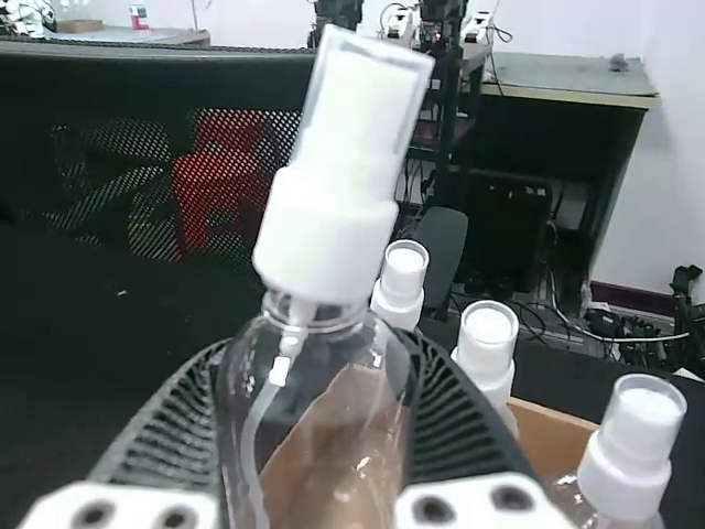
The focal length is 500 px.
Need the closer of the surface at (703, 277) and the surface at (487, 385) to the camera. The surface at (487, 385), it seems.
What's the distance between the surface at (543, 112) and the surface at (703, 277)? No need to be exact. I get 0.7 m.
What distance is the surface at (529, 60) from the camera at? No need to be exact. Approximately 1.6 m.
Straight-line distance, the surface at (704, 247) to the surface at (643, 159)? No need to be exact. I'd say 0.3 m.
